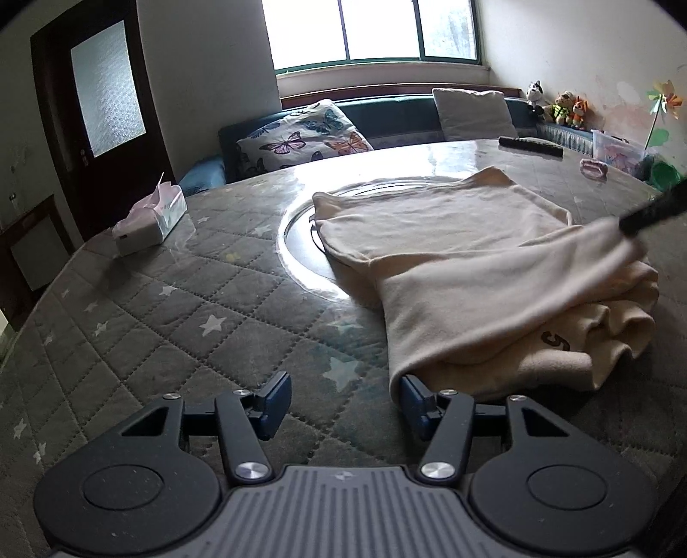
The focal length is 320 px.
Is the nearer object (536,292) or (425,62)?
(536,292)

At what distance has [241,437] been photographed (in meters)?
0.07

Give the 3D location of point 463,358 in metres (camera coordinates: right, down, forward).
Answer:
(0.063, 0.030, 0.161)

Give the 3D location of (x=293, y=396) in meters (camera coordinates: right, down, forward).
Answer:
(-0.031, 0.055, 0.181)

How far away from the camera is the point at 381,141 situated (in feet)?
5.86

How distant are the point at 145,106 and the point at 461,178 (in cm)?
199.9

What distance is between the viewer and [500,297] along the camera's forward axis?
18.6 cm

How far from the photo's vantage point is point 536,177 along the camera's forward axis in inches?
16.96

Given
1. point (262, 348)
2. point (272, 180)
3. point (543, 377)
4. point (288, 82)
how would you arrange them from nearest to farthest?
point (543, 377)
point (262, 348)
point (272, 180)
point (288, 82)

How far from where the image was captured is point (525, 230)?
0.953ft

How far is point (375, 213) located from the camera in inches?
14.32

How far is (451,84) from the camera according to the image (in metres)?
2.17

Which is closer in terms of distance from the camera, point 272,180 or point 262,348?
point 262,348

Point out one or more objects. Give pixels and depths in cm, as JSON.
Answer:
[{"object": "dark remote", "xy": [530, 145], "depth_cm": 59.0}, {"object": "tissue box", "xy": [150, 219], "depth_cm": 37.1}, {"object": "quilted grey table", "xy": [180, 317], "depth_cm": 25.5}, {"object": "cream sweatshirt", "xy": [464, 257], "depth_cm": 23.0}, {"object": "sleeve", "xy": [493, 292], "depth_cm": 19.0}]

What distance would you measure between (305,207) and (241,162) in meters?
1.38

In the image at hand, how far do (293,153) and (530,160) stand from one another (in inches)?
46.91

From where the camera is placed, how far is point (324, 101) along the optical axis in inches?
61.27

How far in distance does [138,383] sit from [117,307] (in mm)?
140
